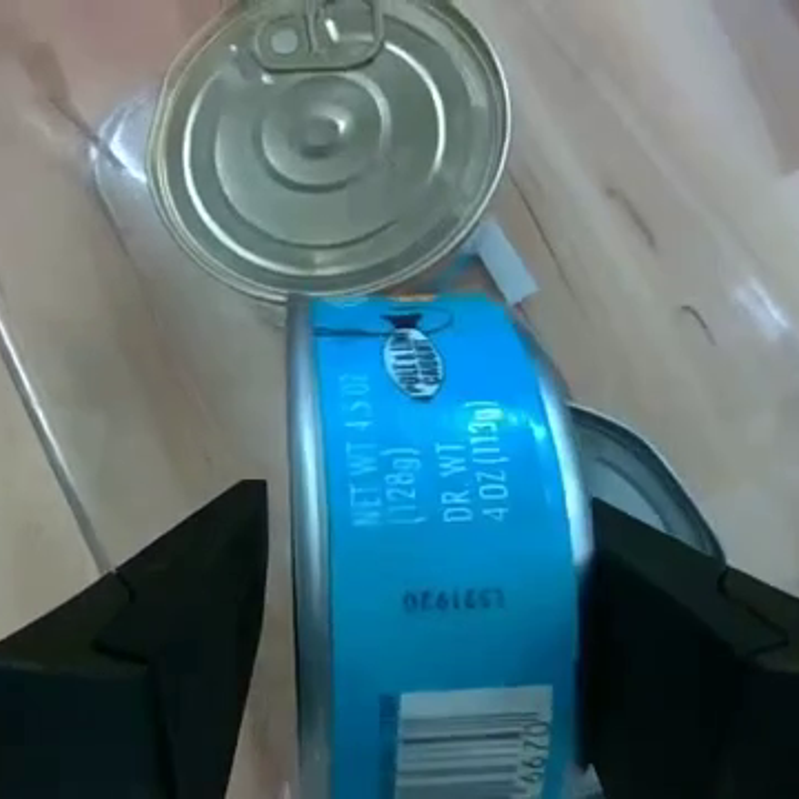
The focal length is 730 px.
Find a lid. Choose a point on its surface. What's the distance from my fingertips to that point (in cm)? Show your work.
Where the fingertips would meet: pixel (409, 517), depth: about 10.9 cm
Lid: pixel (327, 167), depth: about 16.9 cm
Forward = object depth - fingertip depth = 16.9 - 10.9 = 6.0 cm
Right of the fingertips: about -1.3 cm
Down from the fingertips: about -7.2 cm
Total distance = sqrt(forward^2 + right^2 + down^2) = sqrt(6.0^2 + (-1.3)^2 + (-7.2)^2) = 9.5 cm
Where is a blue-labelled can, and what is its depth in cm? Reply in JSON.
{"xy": [440, 520], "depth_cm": 7.7}
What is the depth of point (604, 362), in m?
0.194
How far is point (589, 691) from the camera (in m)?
0.082
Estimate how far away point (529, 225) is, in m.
0.204
